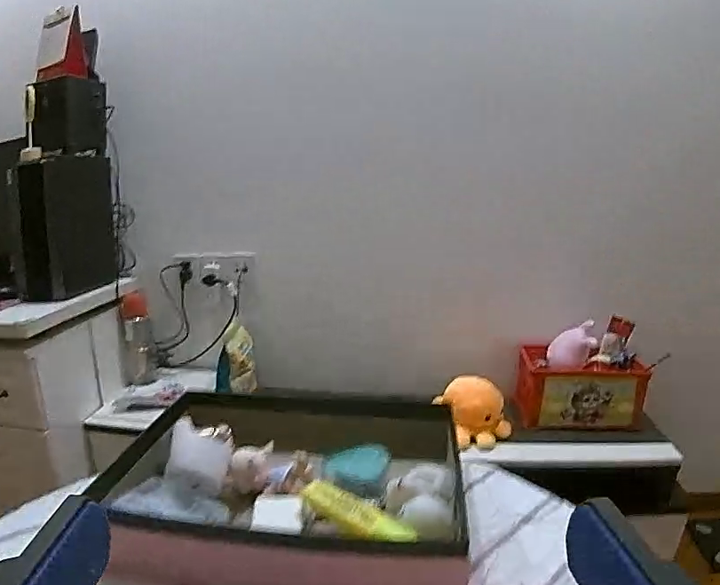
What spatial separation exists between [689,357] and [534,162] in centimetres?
72.3

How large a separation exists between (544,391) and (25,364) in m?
1.181

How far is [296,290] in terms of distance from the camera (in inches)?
57.80

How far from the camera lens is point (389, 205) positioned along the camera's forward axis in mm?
1401

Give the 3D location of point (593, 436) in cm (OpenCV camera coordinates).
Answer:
(56.2, 33.1, 119.4)

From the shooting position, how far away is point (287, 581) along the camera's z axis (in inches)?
12.35

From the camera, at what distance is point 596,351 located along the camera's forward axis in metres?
1.343

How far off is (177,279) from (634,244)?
1269 millimetres

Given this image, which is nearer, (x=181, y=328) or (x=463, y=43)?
(x=463, y=43)

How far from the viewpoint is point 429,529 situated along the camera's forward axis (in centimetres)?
34.7

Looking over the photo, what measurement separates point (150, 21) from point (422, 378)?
128.8cm

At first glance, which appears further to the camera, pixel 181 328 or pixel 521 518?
pixel 181 328

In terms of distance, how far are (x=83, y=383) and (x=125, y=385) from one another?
0.672ft

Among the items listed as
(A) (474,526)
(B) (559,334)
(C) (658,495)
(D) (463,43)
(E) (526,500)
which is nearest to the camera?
(A) (474,526)

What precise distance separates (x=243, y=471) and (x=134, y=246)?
4.066 ft

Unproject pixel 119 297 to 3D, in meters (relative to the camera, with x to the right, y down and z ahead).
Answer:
(-0.653, 0.005, 1.393)

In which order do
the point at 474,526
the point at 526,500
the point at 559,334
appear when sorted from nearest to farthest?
the point at 474,526
the point at 526,500
the point at 559,334

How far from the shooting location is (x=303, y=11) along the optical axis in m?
1.328

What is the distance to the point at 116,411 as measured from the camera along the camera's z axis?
48.92 inches

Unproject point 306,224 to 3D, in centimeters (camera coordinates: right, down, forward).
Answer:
(-13.9, -18.1, 143.2)

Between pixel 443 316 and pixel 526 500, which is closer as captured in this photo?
pixel 526 500

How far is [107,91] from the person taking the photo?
142.1 centimetres

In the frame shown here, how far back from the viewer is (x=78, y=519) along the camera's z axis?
88mm
